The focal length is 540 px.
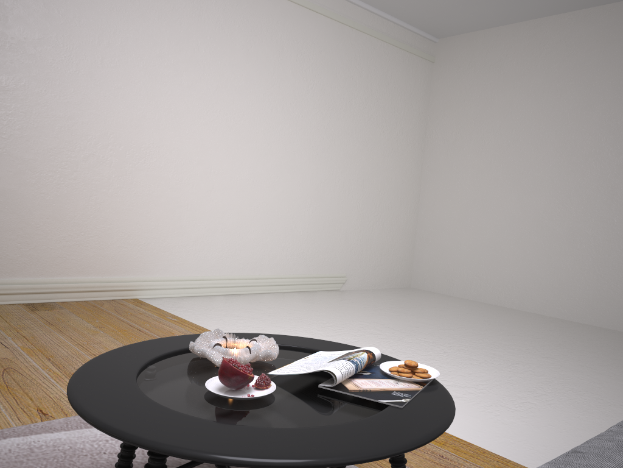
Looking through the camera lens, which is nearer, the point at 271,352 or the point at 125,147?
the point at 271,352

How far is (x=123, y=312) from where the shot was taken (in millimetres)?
3951

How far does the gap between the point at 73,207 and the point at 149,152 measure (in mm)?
755

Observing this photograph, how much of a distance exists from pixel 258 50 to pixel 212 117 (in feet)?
2.74

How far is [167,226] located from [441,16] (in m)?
3.88

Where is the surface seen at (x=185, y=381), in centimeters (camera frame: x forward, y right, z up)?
(132, -36, -36)

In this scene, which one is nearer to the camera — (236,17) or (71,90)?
(71,90)

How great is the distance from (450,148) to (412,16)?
1618 millimetres

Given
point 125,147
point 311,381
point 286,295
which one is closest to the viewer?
point 311,381

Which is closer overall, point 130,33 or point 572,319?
point 130,33

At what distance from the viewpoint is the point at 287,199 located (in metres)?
5.54

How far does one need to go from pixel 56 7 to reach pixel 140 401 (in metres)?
3.78

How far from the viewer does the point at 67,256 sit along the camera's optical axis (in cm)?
413

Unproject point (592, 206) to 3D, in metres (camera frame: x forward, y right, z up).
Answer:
(5.44, 2.62, 0.29)

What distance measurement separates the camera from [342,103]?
5931mm

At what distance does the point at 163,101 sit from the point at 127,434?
13.1ft

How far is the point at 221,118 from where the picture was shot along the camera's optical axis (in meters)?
4.93

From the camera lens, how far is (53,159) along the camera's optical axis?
400 cm

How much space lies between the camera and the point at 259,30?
5.12m

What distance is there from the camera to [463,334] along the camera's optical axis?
172 inches

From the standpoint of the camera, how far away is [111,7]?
4181 millimetres

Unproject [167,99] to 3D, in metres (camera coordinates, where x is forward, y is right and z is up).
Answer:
(4.56, -1.40, 1.14)

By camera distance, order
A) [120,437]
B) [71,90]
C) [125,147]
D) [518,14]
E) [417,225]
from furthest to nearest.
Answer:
[417,225], [518,14], [125,147], [71,90], [120,437]
